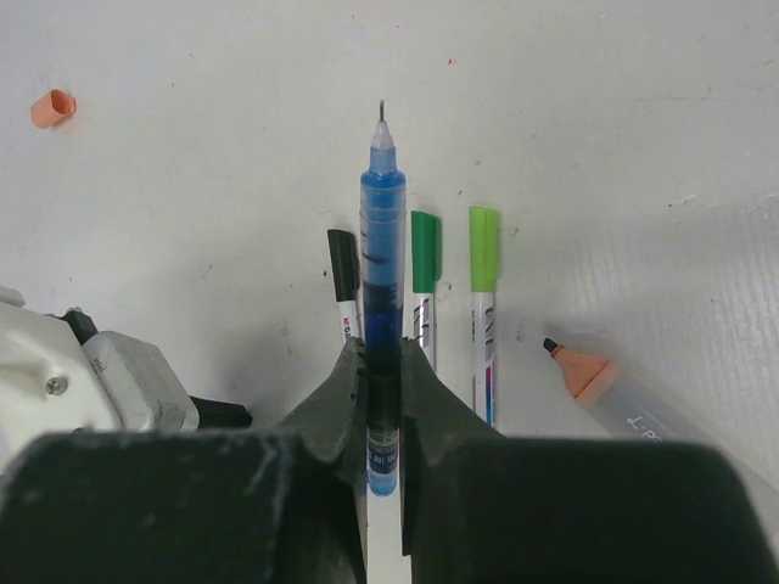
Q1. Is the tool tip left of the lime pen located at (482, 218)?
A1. Yes.

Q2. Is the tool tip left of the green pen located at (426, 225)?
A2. Yes.

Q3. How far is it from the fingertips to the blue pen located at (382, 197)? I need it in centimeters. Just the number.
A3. 6

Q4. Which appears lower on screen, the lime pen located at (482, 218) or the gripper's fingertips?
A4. The gripper's fingertips.

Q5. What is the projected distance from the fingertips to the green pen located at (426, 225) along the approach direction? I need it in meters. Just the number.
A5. 0.10

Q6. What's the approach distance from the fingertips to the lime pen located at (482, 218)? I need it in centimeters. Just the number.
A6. 9

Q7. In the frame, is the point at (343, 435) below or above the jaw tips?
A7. Below.

